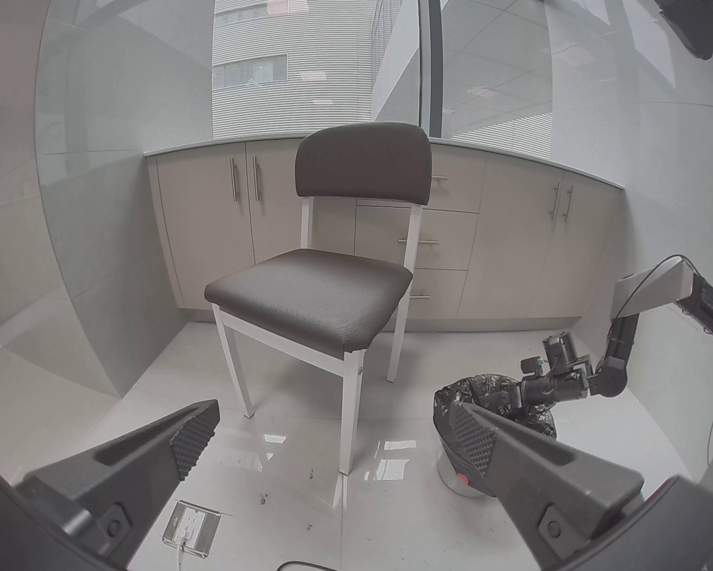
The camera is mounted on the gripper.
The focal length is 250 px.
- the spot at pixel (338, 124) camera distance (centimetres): 116
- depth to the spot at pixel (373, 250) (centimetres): 90
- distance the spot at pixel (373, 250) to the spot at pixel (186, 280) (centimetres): 78
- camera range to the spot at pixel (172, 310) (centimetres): 92
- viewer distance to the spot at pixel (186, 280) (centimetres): 91
